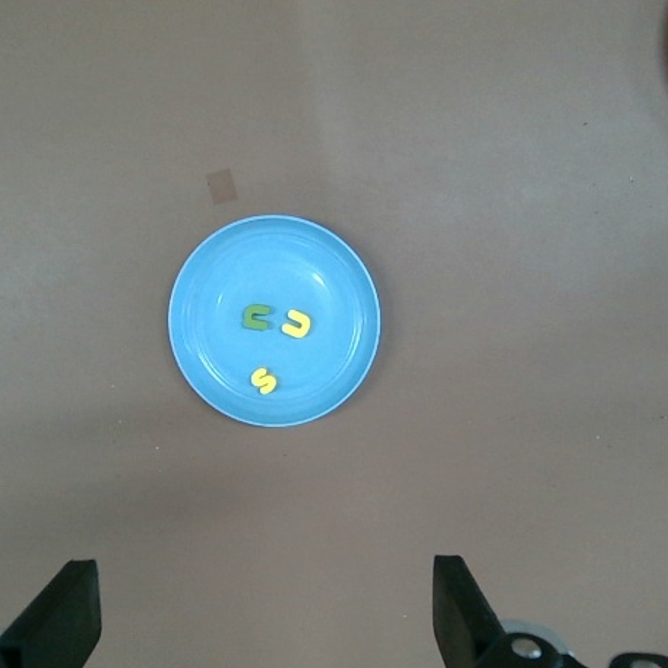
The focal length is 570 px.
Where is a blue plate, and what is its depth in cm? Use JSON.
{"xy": [279, 262], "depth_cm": 54.0}
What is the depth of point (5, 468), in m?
0.58
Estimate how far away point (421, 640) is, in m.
0.60
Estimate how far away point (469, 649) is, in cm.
11.6
